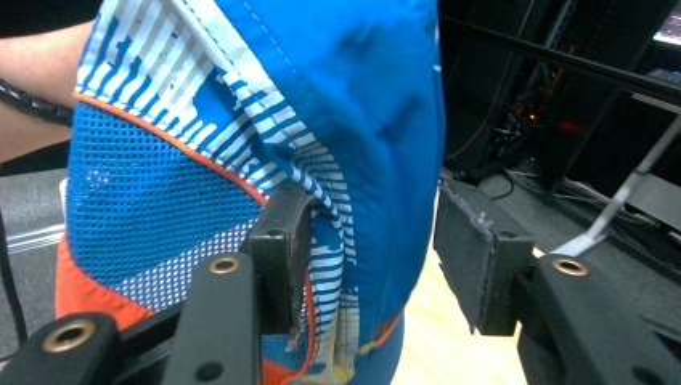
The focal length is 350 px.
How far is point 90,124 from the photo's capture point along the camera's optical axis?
3.94 inches

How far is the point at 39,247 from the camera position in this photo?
1206mm

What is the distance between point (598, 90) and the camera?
4.817ft

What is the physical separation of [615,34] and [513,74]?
0.53 metres

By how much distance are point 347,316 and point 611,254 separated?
75.92 inches

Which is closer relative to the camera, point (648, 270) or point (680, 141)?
point (680, 141)

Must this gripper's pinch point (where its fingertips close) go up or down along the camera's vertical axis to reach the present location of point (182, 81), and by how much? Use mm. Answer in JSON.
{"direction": "up", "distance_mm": 39}

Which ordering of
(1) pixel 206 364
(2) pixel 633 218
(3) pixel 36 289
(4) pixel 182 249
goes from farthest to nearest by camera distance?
(2) pixel 633 218 → (3) pixel 36 289 → (4) pixel 182 249 → (1) pixel 206 364

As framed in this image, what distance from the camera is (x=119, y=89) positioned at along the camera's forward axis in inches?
3.88

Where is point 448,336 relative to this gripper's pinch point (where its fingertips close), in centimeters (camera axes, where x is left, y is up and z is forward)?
(-12.0, -16.4, 29.8)

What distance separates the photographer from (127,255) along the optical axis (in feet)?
0.37

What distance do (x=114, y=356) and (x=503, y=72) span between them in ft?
5.25

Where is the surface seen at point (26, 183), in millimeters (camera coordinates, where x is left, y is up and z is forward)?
(1246, 34, 1379)

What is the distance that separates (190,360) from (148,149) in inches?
3.07

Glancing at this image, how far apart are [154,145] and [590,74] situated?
1.21 metres

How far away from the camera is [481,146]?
166.2 cm

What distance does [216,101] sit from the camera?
103 mm

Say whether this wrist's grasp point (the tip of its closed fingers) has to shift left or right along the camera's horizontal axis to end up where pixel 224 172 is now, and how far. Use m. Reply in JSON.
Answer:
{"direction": "left", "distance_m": 0.045}

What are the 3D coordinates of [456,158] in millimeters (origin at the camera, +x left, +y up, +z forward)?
(-586, 171, 1746)

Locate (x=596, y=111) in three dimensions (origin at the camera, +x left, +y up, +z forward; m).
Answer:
(-1.066, 0.335, 1.437)

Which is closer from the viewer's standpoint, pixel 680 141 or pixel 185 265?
pixel 185 265

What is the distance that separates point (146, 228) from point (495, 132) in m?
1.89

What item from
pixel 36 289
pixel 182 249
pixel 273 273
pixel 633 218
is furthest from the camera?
pixel 633 218

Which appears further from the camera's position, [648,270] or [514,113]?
[514,113]

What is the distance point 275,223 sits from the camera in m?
0.07

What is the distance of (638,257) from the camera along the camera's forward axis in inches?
62.80

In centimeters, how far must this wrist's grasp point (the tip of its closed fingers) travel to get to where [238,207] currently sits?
4.2
